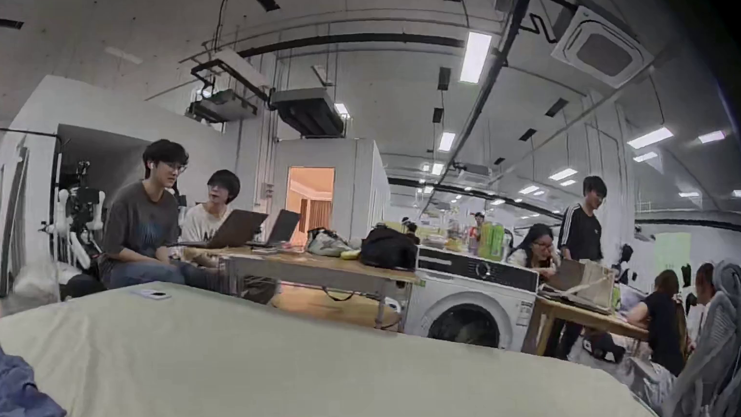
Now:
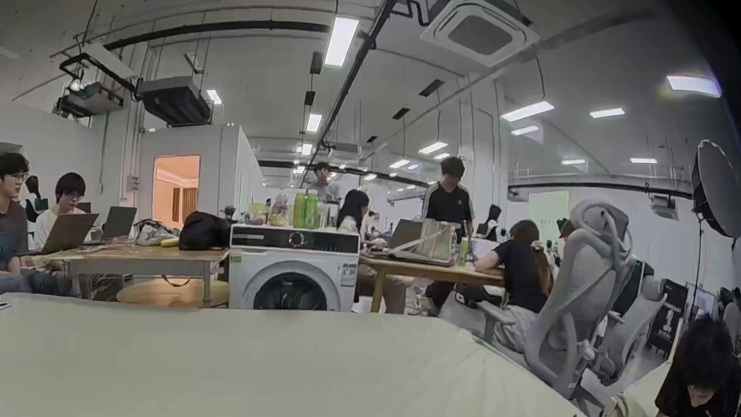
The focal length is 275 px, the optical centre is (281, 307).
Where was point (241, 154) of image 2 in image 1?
[375, 170]
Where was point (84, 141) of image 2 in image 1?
[218, 146]
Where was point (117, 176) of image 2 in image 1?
[252, 182]
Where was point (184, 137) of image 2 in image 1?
[318, 149]
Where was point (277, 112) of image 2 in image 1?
[405, 128]
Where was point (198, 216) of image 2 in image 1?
[387, 232]
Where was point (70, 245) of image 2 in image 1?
[235, 242]
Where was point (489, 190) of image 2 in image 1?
[618, 225]
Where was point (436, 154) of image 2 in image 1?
[563, 181]
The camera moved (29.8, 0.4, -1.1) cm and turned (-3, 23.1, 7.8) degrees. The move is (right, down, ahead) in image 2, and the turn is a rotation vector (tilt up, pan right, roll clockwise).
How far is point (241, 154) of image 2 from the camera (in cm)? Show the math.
Match in image 1: (375, 170)
Lens distortion: too large to triangulate
Depth by eye: about 575.7 cm
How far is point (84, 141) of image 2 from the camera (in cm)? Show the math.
Match in image 1: (218, 146)
Lens distortion: too large to triangulate
Depth by eye: about 409.1 cm
